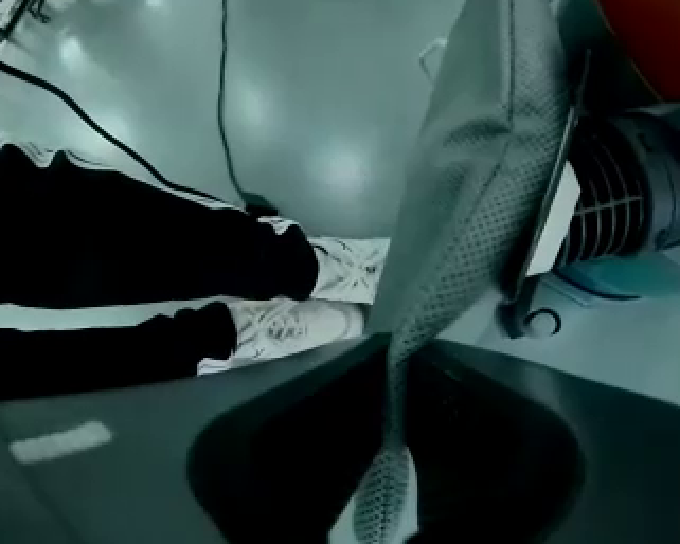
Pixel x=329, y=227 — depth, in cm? 50.9 centimetres
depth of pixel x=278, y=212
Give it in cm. 53.4 centimetres
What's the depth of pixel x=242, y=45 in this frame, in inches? 23.7 inches
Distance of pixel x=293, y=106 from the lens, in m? 0.545 metres
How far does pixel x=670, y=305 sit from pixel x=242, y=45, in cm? 98.2 centimetres
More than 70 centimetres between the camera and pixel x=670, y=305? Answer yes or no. no
